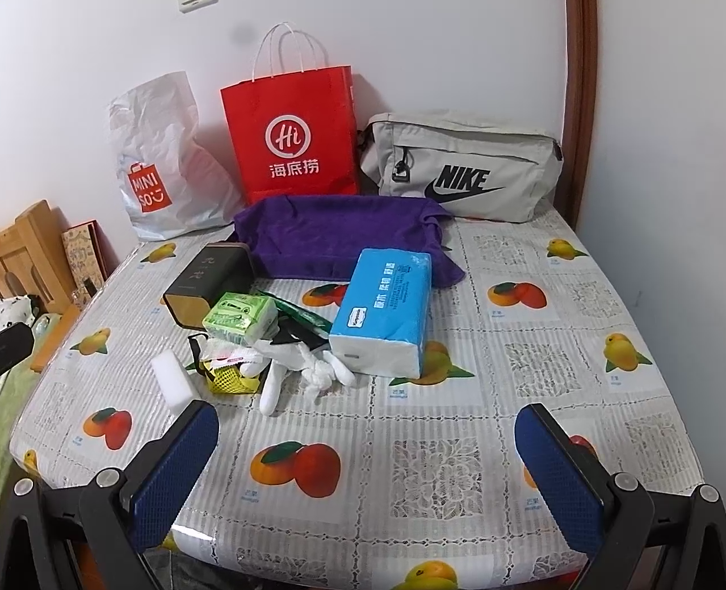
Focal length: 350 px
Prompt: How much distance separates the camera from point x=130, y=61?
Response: 54.5 cm

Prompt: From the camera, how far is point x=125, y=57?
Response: 53.4 cm

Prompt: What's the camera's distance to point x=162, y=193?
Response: 55.8 cm

